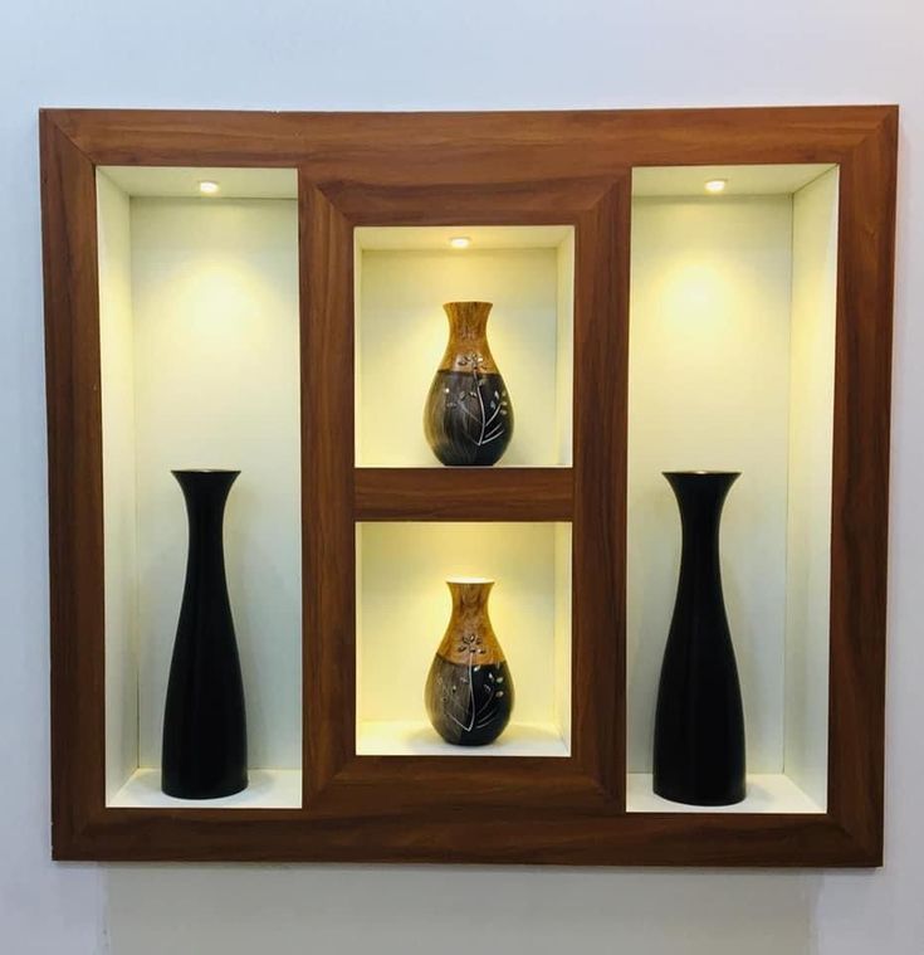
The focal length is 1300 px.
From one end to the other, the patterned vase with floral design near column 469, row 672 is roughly 0.7 ft.
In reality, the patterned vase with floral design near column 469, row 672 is 0.3 ft wide.
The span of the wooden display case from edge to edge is 3.5 ft.
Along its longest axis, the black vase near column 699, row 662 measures 1.4 ft.
